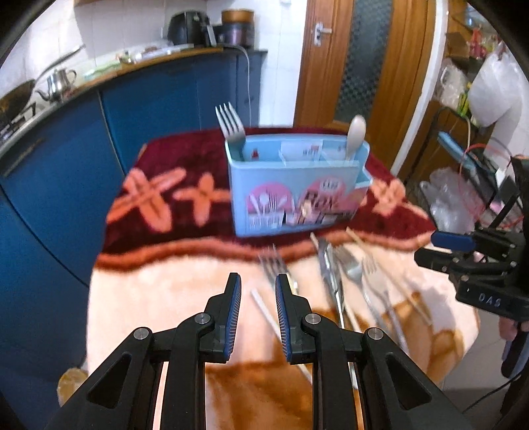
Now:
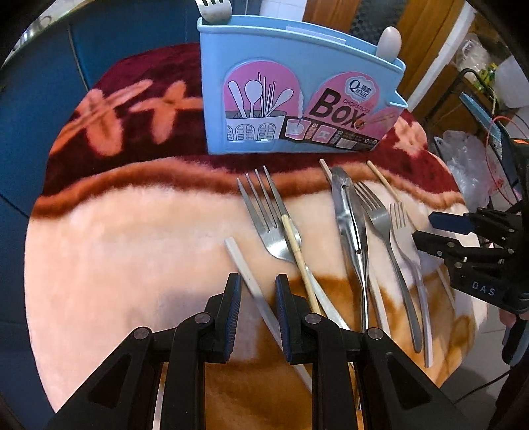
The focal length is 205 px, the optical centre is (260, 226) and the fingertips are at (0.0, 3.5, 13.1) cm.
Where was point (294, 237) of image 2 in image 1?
[293, 286]
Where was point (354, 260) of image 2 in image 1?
[334, 298]
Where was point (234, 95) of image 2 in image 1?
[253, 203]
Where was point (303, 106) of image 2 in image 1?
[294, 204]
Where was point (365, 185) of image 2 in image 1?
[343, 246]
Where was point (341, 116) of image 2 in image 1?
[321, 204]
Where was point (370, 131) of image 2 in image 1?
[345, 207]
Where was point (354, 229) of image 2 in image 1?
[332, 278]
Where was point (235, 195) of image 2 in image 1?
[257, 263]
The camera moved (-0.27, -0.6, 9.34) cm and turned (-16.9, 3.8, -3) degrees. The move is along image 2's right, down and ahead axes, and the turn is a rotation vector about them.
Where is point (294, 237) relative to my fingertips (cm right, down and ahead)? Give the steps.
In image 1: (293, 286)
Lens distortion: small
With the camera's turn undone = (293, 286) rotated by (16.9, -3.8, 3) degrees = (277, 225)
Shift in x = 277 - 294 = -17 px
Pixels from centre = 277 - 260 = 17 px
Depth = (focal length * move right - pixels from centre * move ahead) / shift = (205 * (-0.27) - 17 * 9.34) / (-17) = (-55.35 - 158.78) / (-17) = -214.13 / (-17) = 12.6 cm
Right of the camera = (x - centre x) * depth / focal length = (294 - 260) * 12.6 / 205 = 2.1 cm
Down from the camera = (y - centre y) * depth / focal length = (237 - 226) * 12.6 / 205 = 0.7 cm
From the fingertips = (right, down, depth) - fingertips = (2.1, 0.7, 12.6) - (0.0, 3.5, 13.1) = (2.1, -2.8, -0.5) cm
Is that point where the fingertips would close? no
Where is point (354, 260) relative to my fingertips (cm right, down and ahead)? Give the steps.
In image 1: (334, 298)
Lens distortion: small
With the camera's turn undone = (334, 298) rotated by (16.9, -3.8, 3) degrees = (313, 237)
Shift in x = 313 - 354 = -41 px
Pixels from centre = 313 - 260 = 53 px
Depth = (focal length * move right - pixels from centre * move ahead) / shift = (205 * (-0.27) - 53 * 9.34) / (-41) = (-55.35 - 495.02) / (-41) = -550.37 / (-41) = 13.4 cm
Right of the camera ~ 6.8 cm
Down from the camera ~ 2.4 cm
From the fingertips = (right, down, depth) - fingertips = (6.8, 2.4, 13.4) - (0.0, 3.5, 13.1) = (6.8, -1.1, 0.3) cm
Is that point where the fingertips would close? no
